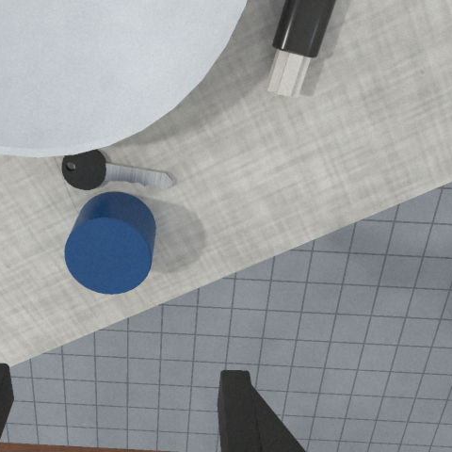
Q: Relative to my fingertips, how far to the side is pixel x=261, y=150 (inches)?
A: Maybe 1.9 inches to the right.
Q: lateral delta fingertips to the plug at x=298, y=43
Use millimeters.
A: That's 55 millimeters to the right.
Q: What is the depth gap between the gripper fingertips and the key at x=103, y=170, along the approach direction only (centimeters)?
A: It's 11.8 centimeters.
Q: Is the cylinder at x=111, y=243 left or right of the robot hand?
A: Left.
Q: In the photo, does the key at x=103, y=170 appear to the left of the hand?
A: Yep
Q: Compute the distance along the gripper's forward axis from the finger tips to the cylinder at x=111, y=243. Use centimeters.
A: About 9.2 centimeters, forward only.
